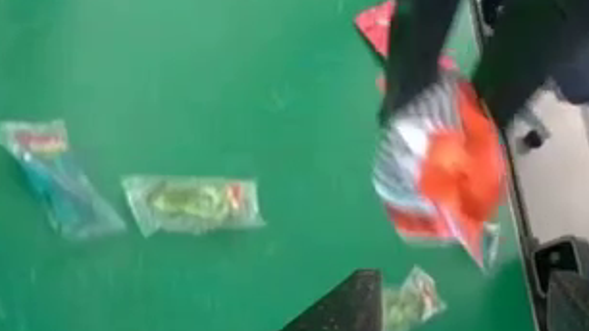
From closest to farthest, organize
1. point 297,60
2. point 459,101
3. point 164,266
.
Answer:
point 459,101
point 164,266
point 297,60

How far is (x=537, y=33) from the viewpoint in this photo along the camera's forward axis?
143mm

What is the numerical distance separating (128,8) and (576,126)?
2255 mm

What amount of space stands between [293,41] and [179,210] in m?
0.172

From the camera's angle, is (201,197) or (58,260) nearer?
(58,260)

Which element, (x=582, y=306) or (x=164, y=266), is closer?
(x=582, y=306)

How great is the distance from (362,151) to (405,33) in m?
0.321

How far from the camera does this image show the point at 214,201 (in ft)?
1.241

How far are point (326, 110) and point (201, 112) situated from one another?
99 mm

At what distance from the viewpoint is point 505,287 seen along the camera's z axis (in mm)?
485

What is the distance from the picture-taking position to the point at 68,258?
1.069 ft

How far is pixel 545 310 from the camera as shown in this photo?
0.493 metres

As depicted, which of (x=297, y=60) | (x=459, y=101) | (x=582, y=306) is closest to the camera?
(x=582, y=306)

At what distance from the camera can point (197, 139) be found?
1.288 ft

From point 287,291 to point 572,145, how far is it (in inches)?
84.48

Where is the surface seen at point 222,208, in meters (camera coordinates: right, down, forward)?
(-0.040, 0.026, 0.380)

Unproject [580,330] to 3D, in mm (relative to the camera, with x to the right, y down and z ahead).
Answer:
(41, 24, 83)

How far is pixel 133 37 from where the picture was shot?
0.401 metres

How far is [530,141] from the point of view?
81.96 inches

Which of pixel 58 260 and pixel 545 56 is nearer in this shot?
pixel 545 56

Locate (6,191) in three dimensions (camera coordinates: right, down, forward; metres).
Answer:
(-0.134, 0.013, 0.325)

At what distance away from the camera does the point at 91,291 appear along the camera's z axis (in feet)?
1.063

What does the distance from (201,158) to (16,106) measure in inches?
3.85
